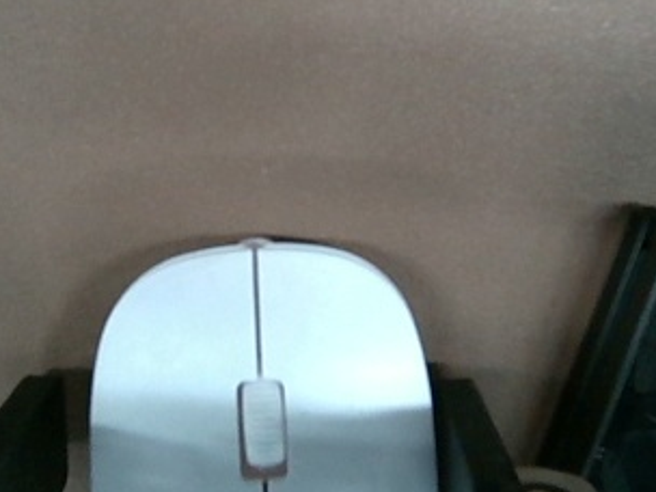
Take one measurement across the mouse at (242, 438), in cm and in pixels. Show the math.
Real span ~ 5.4 cm
Opposite edges: (91, 438), (432, 438)
Span in pixels = 432 - 91 = 341 px
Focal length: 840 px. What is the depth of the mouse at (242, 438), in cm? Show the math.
Depth = focal length * real span / span in pixels = 840 * 5.4 / 341 = 13.3 cm
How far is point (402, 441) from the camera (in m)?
0.133
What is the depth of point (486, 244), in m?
0.145
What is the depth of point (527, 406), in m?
0.150
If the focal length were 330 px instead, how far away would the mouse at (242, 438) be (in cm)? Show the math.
Depth = focal length * real span / span in pixels = 330 * 5.4 / 341 = 5.2 cm
